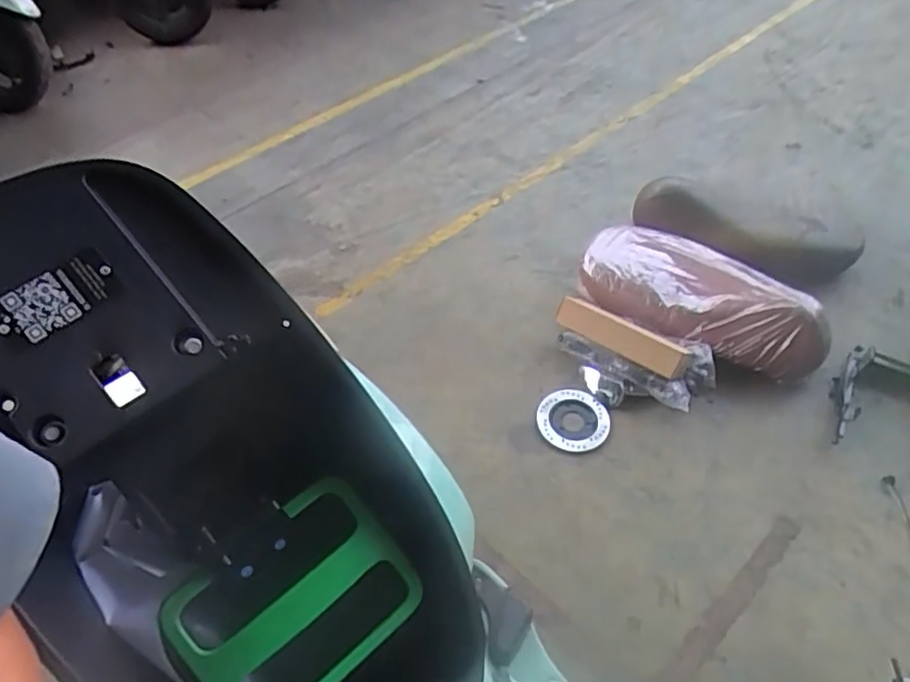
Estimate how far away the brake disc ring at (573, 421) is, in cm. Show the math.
Endpoints: (535, 421), (611, 421)
Physical size ~ 17.8 cm
Size in pixels = 611 - 535 = 76 px
Focal length ~ 630 px
Distance from the camera = focal length * physical size / size in pixels = 630 * 17.8 / 76 = 147.6 cm
